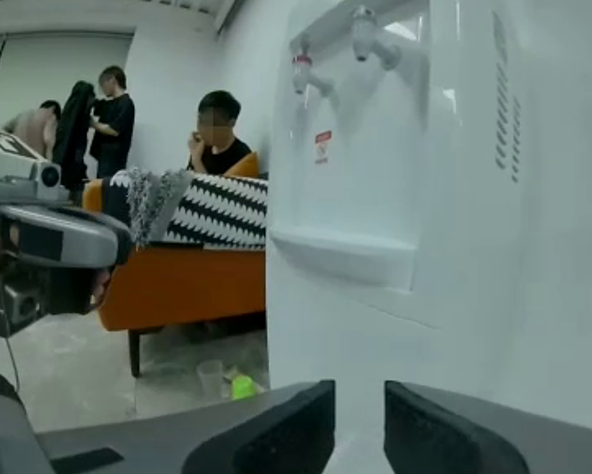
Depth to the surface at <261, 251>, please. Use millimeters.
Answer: Along the camera's viewing axis, the surface at <261, 251> is 770 millimeters out.
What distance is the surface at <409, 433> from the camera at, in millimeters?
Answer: In this image, the depth of the surface at <409, 433> is roughly 73 millimeters.
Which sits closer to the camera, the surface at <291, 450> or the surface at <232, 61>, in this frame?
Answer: Of the surface at <291, 450> and the surface at <232, 61>, the one in front from the camera's view is the surface at <291, 450>.
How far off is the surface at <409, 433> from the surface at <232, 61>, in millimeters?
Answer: The surface at <232, 61> and the surface at <409, 433> sit about 2752 millimeters from each other.
